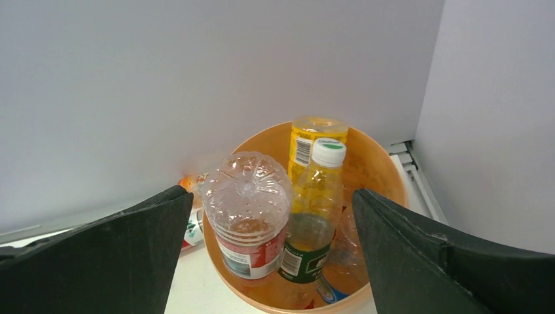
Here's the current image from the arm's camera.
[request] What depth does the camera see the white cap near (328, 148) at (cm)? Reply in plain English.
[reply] I'd estimate 27.0 cm.
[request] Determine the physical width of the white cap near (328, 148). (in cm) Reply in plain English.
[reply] It measures about 3.2 cm.
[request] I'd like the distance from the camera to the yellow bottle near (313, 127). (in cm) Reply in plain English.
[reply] It's roughly 32.0 cm from the lens.
